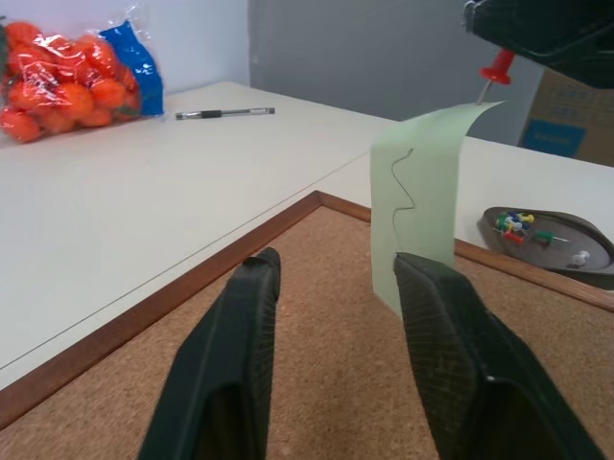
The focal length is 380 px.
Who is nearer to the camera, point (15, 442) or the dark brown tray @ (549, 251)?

point (15, 442)

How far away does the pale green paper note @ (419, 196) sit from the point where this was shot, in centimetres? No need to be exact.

12

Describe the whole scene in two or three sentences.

A brown-framed cork board lies on a white table, with a pale green paper note standing up near black gripper fingers and a red pushpin by its curled top edge. A dark shallow dish of colourful pushpins sits to the right. A pen and a bag of orange-red round items are on the table in the background.

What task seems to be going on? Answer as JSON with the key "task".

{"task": "pinning a paper note to a cork board with a pushpin"}

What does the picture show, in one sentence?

Black grippers work with a pale green note and a red pushpin above a cork board on a white table.

